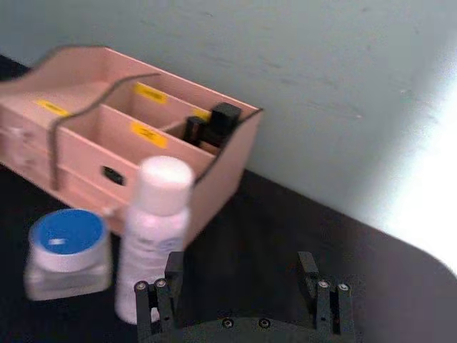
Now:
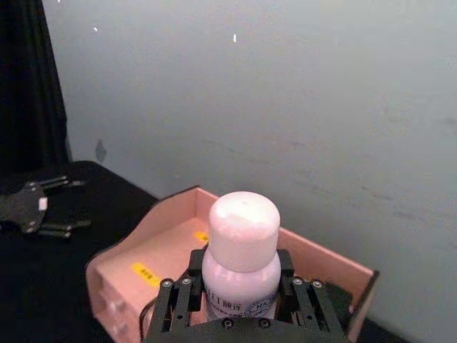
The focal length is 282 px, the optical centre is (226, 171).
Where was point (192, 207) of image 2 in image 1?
[100, 66]
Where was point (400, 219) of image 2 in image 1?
[284, 85]
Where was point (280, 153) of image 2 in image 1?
[191, 25]
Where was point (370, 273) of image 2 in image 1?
[256, 109]
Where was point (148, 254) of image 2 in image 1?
[53, 96]
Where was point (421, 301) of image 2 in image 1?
[290, 152]
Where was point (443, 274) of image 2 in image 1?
[307, 128]
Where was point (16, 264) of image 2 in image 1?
out of view
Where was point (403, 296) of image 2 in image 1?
[279, 151]
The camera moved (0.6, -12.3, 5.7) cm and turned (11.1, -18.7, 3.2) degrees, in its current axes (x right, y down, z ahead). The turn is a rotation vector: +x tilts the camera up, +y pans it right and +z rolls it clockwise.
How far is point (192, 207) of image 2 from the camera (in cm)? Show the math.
In image 1: (100, 66)
Lens distortion: small
With the camera's turn undone = (100, 66) rotated by (-11.1, 18.7, -3.2) degrees = (199, 135)
Disparity in y = 135 - 207 = -72 px
Pixels from centre = 135 - 171 = -36 px
Depth = (focal length × move down - pixels from centre × move ahead) / disparity = (282 × (-12.3) - (-36) × 5.7) / (-72) = (-3468.6 - (-205.2)) / (-72) = -3263.4 / (-72) = 45.3 cm
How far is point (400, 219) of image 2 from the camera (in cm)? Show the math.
In image 1: (284, 85)
Lens distortion: small
With the camera's turn undone = (284, 85) rotated by (-11.1, 18.7, -3.2) degrees = (382, 129)
Disparity in y = 129 - 219 = -90 px
Pixels from centre = 129 - 171 = -42 px
Depth = (focal length × move down - pixels from centre × move ahead) / disparity = (282 × (-12.3) - (-42) × 5.7) / (-90) = (-3468.6 - (-239.4)) / (-90) = -3229.2 / (-90) = 35.9 cm
